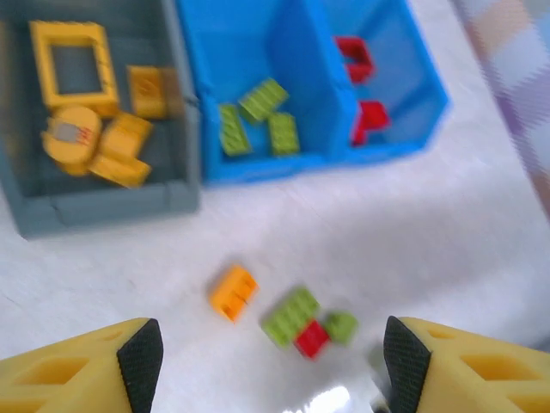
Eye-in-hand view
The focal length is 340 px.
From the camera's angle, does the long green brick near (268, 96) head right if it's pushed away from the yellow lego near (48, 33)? yes
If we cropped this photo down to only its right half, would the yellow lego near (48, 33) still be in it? no
